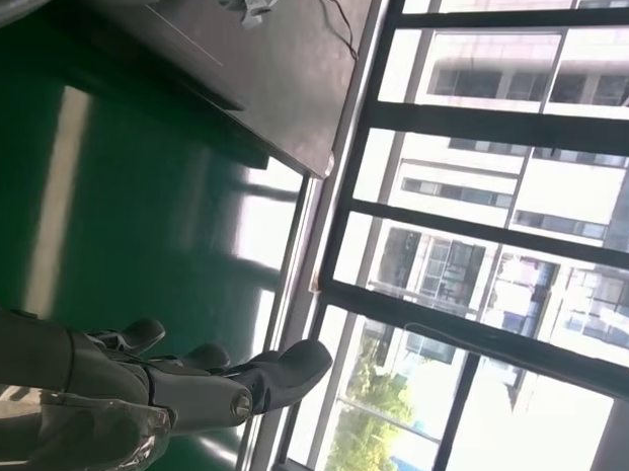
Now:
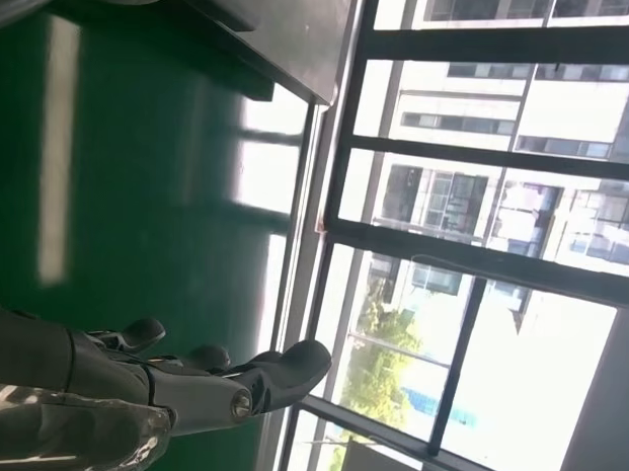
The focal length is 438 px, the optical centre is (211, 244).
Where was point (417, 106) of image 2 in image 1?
[418, 174]
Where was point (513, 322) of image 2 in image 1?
[507, 398]
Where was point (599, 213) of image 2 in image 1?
[595, 292]
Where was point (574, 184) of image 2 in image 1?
[570, 262]
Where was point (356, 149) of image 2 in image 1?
[354, 212]
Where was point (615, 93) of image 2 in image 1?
[610, 177]
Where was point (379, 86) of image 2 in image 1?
[381, 153]
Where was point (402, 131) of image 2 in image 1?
[402, 196]
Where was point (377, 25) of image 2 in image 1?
[381, 97]
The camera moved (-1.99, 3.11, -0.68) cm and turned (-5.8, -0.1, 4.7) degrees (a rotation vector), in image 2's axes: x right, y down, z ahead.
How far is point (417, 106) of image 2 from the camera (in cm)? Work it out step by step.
In image 1: (418, 174)
Lens distortion: small
With the camera's turn undone = (418, 174) rotated by (5.8, 0.1, -4.7) degrees = (415, 110)
Shift in y = 110 - 106 = 4 px, too small to triangulate
Depth: about 275.4 cm
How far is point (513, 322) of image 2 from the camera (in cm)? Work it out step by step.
In image 1: (507, 398)
Lens distortion: small
With the camera's turn undone = (507, 398) rotated by (5.8, 0.1, -4.7) degrees = (510, 326)
Shift in y = 326 - 322 = 4 px, too small to triangulate
Depth: about 261.0 cm
